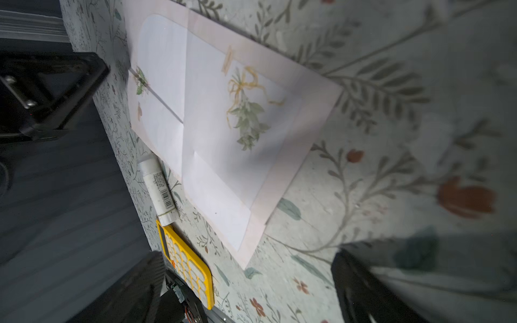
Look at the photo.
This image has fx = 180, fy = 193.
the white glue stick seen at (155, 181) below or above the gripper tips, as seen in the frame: Above.
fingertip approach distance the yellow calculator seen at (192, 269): 0.100 m.
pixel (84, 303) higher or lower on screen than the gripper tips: Lower.
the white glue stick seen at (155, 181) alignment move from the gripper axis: Left 0.133 m; down 0.058 m.
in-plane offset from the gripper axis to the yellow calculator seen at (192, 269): Left 0.077 m; down 0.159 m.
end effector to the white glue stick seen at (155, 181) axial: 0.159 m.
